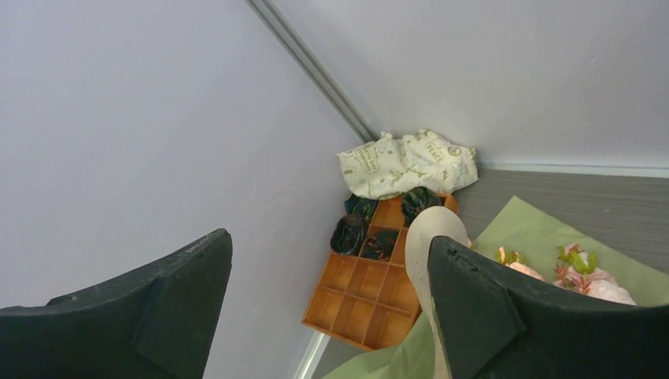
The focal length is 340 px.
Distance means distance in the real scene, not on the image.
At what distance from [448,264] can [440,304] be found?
0.018m

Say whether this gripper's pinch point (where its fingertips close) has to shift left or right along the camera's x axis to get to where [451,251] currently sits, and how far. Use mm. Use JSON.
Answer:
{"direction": "right", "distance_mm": 42}

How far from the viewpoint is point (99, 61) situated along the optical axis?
1.624 ft

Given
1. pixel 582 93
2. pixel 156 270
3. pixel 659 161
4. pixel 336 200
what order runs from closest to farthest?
pixel 156 270, pixel 582 93, pixel 659 161, pixel 336 200

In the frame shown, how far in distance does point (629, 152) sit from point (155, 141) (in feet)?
2.585

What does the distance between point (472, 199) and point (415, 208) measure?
13.3cm

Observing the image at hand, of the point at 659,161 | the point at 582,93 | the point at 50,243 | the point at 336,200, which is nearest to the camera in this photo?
the point at 50,243

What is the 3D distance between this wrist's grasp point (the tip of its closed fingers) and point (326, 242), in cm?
69.8

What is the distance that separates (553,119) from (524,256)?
24.2 centimetres

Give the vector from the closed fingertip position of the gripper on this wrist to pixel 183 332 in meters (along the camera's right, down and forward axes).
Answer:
(-0.041, 0.023, -0.052)

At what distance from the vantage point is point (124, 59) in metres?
0.517

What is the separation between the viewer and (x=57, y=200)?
477 mm

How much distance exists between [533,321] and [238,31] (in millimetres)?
689

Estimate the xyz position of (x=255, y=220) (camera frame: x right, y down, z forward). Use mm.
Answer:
(-161, 59, 698)

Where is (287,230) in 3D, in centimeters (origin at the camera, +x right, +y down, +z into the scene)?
(-10.3, 8.5, 75.6)

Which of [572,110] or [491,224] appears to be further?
[491,224]

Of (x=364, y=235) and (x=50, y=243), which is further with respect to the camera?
(x=364, y=235)

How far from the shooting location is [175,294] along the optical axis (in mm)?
92

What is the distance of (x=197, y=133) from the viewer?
602 millimetres

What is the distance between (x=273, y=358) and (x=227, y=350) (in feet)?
0.406

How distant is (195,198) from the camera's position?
61.0 centimetres

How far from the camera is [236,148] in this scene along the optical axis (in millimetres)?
654

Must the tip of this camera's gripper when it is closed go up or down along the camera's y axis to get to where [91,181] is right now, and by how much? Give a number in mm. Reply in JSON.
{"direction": "up", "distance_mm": 34}

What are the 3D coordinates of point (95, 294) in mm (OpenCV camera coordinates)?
(-52, 22, 73)

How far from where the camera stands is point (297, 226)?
0.774 meters

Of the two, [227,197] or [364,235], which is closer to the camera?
[227,197]

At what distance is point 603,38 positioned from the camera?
1.428 ft
